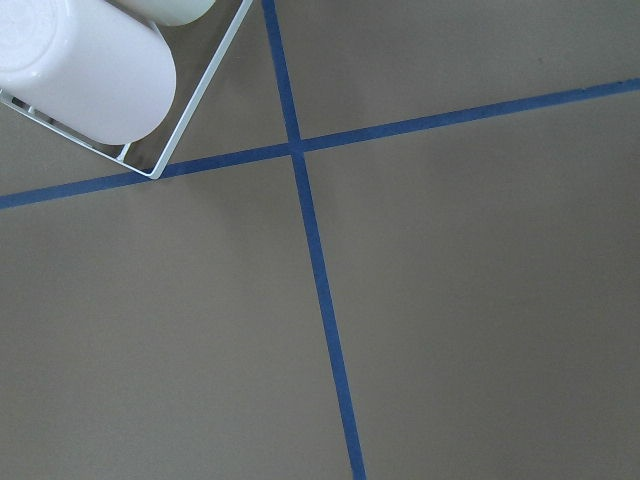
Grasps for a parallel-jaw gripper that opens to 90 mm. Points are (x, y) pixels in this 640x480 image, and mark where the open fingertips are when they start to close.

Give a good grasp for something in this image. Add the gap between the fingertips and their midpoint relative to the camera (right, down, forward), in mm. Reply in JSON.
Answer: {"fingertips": [[174, 106], [203, 121]], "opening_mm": 26, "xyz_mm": [-102, -101, 363]}

